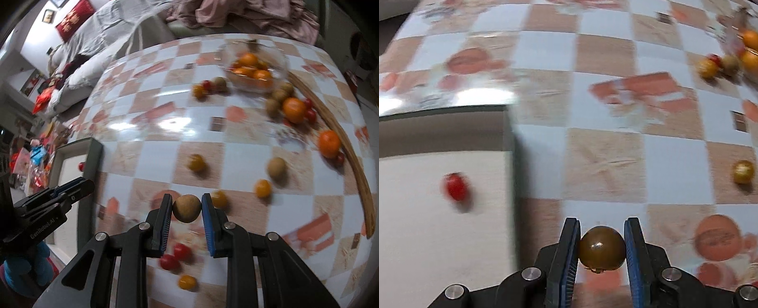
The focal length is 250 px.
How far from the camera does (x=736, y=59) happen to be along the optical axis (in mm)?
246

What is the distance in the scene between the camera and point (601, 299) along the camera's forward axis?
0.534 feet

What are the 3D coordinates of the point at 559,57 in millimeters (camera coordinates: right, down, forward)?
(-12, -101, 255)

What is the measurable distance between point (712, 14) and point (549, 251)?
421 mm

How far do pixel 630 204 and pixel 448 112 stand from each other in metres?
0.163

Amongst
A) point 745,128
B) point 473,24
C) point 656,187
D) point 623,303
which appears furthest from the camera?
point 473,24

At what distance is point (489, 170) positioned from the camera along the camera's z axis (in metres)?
0.200

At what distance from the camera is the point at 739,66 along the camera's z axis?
0.248 metres

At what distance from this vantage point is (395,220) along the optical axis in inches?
6.91

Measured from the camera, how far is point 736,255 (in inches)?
6.86

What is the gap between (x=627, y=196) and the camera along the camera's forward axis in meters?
0.196

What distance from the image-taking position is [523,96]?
23.3 cm

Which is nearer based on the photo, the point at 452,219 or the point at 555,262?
the point at 555,262

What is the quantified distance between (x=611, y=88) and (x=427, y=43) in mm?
237

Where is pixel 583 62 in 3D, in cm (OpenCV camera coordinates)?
(1.4, -9.6, 25.3)

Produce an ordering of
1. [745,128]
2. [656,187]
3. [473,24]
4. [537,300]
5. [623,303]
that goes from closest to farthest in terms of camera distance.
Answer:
[537,300] < [623,303] < [656,187] < [745,128] < [473,24]

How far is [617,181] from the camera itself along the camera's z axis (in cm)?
20.1

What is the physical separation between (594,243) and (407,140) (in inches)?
7.83

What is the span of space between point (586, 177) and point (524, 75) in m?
0.120

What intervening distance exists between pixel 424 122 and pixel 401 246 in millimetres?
105

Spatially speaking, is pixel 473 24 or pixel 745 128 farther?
pixel 473 24

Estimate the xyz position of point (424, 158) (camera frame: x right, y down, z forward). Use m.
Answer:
(-0.128, 0.003, 0.200)

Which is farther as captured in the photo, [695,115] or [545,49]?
[545,49]
